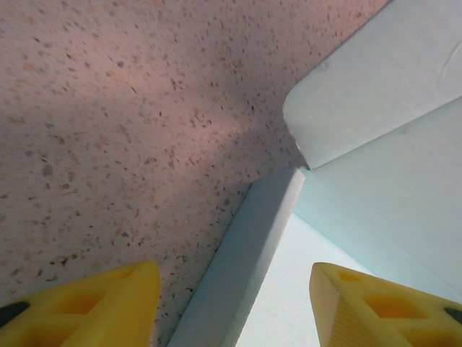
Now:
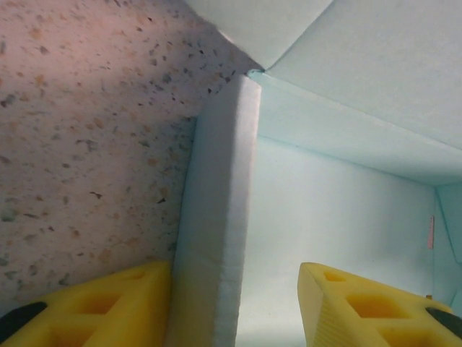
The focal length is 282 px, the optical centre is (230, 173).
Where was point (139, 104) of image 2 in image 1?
[211, 224]
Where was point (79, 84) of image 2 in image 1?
[175, 221]
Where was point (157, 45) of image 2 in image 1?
[219, 181]
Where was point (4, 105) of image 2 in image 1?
[140, 245]
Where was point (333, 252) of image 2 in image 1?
hidden
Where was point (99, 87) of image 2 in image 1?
[187, 220]
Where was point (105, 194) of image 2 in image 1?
[194, 288]
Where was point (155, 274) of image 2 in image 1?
on the gripper
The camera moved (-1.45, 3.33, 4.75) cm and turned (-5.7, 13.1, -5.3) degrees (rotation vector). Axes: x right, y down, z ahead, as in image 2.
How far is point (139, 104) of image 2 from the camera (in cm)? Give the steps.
Same point in image 1: (211, 224)
Lens distortion: small
Without the rotation = (211, 224) rotated by (5.7, -13.1, 5.3) degrees = (141, 192)
Shift in y = 192 - 104 = 88 px
Pixels from centre = 192 - 173 = 19 px
Depth = (focal length * move down - pixels from centre * move ahead) / shift = (282 * 3.33 - 19 * 4.75) / 88 = (939.06 - 90.25) / 88 = 848.81 / 88 = 9.6 cm
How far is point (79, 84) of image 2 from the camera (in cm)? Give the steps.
Same point in image 1: (175, 221)
Lens distortion: small
Without the rotation = (175, 221) rotated by (5.7, -13.1, 5.3) degrees = (101, 186)
Shift in y = 186 - 84 = 102 px
Pixels from centre = 186 - 173 = 13 px
Depth = (focal length * move down - pixels from centre * move ahead) / shift = (282 * 3.33 - 13 * 4.75) / 102 = (939.06 - 61.75) / 102 = 877.31 / 102 = 8.6 cm
